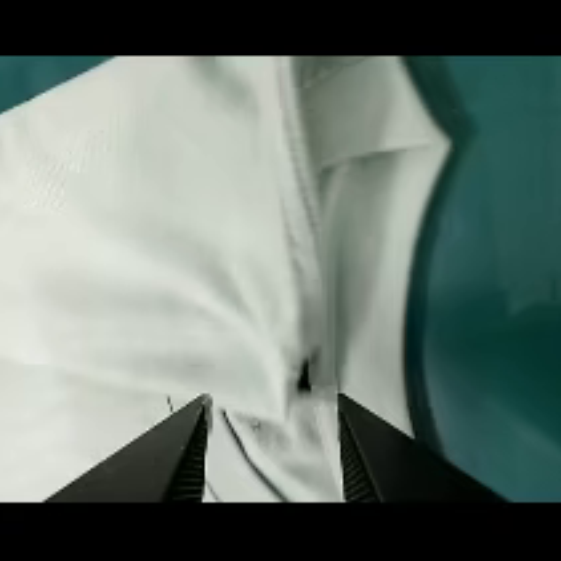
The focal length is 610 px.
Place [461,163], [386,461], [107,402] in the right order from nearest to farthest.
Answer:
[386,461] → [461,163] → [107,402]

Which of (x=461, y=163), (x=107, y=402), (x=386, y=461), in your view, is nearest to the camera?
(x=386, y=461)

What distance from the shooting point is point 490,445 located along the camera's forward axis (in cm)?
19.8

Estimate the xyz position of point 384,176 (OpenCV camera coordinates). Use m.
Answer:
(0.032, -0.032, 0.193)

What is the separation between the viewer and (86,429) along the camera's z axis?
0.936 ft

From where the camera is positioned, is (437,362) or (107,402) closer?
(437,362)

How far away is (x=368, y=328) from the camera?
0.672 ft

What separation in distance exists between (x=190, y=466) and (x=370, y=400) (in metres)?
0.089

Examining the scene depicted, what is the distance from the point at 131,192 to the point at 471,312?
13.0cm

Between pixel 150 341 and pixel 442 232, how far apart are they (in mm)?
124

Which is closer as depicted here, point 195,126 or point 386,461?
point 386,461

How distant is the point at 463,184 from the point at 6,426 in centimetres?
25.9

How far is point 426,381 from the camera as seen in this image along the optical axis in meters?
0.202

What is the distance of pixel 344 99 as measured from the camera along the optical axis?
19.1cm

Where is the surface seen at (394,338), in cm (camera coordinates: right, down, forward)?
(3.8, 1.9, 20.3)

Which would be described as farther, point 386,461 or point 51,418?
point 51,418

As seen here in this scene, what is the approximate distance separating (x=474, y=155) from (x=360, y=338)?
67 mm

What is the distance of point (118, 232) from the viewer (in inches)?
9.39

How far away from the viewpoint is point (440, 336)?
0.198 meters

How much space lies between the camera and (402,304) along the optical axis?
0.200m

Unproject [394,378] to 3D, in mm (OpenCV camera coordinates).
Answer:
(38, 33, 205)

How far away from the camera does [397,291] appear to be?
19.9 cm

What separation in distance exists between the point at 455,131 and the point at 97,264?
0.146 metres
